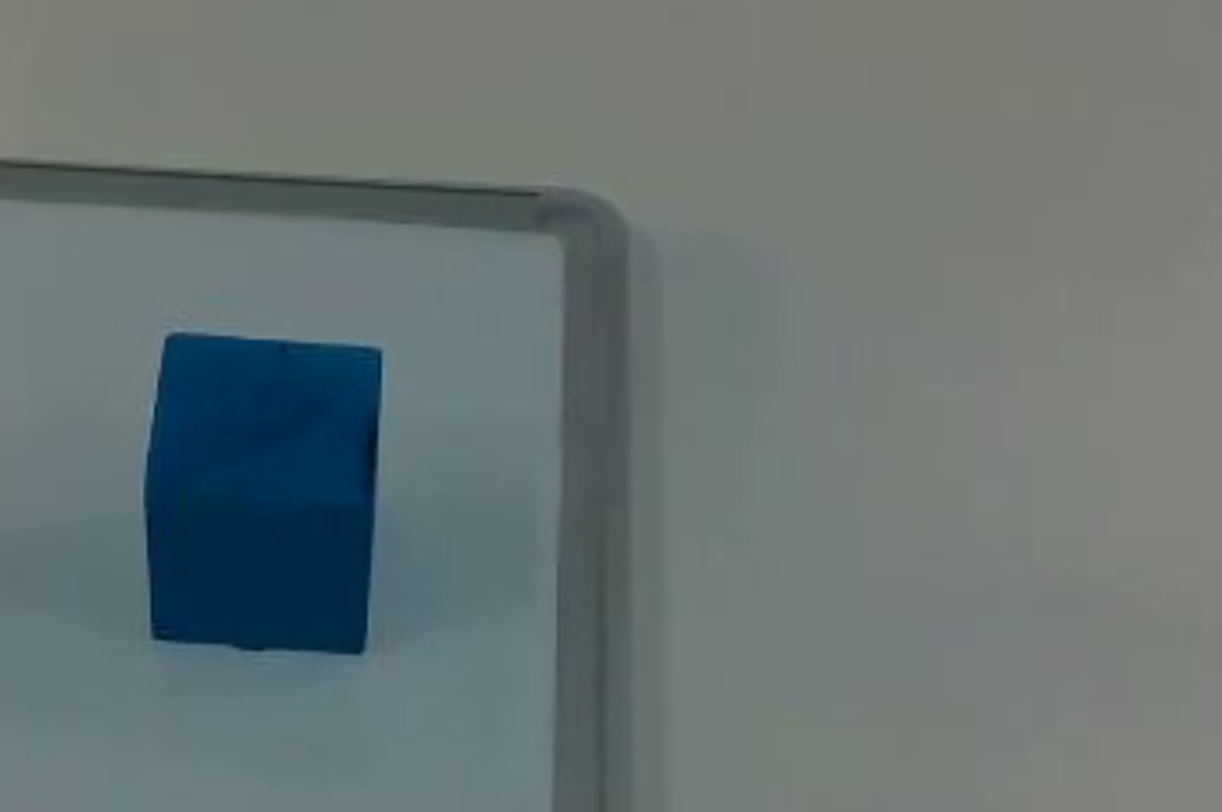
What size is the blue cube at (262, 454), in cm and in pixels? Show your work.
True span ~ 6.8 cm
Endpoints: (250, 649), (270, 342)
Span in pixels = sqrt((270 - 250)**2 + (649 - 342)**2) = 308 px
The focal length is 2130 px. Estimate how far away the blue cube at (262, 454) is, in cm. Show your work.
Distance = focal length * true span / span in pixels = 2130 * 6.8 / 308 = 47.0 cm
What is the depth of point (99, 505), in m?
0.508
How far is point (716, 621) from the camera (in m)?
0.488
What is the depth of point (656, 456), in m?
0.524
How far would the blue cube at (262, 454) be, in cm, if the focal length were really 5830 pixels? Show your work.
Distance = focal length * true span / span in pixels = 5830 * 6.8 / 308 = 128.7 cm
